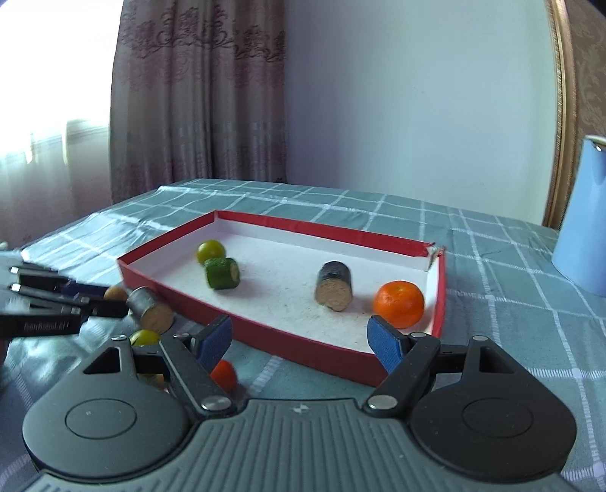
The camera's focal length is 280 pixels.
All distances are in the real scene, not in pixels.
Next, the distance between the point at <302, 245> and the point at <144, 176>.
approx. 876 mm
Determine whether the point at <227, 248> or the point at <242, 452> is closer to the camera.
the point at <242, 452>
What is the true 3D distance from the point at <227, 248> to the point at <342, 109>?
approx. 1049 mm
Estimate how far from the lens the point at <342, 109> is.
approx. 1154 mm
